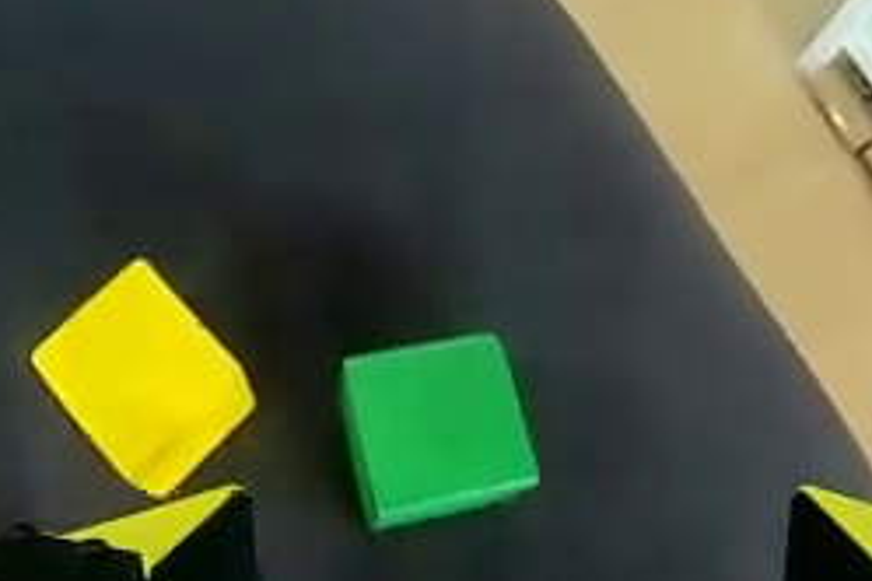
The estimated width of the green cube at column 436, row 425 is 3 cm.
